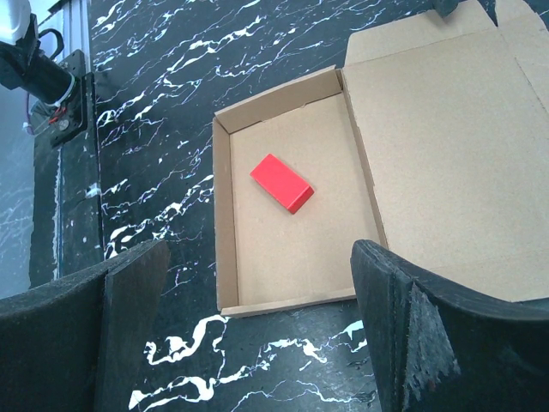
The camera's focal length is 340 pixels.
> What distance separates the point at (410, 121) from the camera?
Roughly 26.3 centimeters from the viewpoint.
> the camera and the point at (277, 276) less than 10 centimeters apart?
no
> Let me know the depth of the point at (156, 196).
38.7 centimeters.
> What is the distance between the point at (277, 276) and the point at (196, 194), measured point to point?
Estimated: 13.5 centimeters.
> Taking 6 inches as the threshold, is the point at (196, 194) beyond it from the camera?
yes
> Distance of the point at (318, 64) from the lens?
About 35.8 centimeters from the camera.
